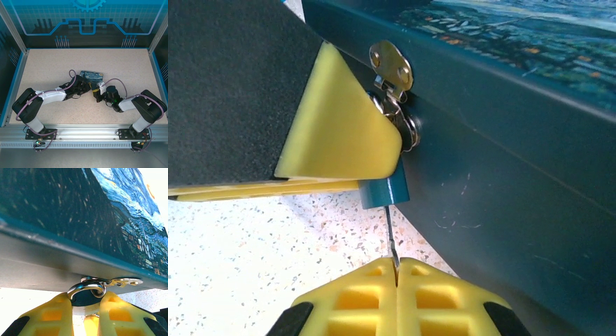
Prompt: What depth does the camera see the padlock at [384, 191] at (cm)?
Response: 8.7 centimetres.

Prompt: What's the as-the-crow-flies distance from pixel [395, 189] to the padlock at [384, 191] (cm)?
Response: 0.4 centimetres.

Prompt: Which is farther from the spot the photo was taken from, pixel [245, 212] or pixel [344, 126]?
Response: Pixel [245, 212].

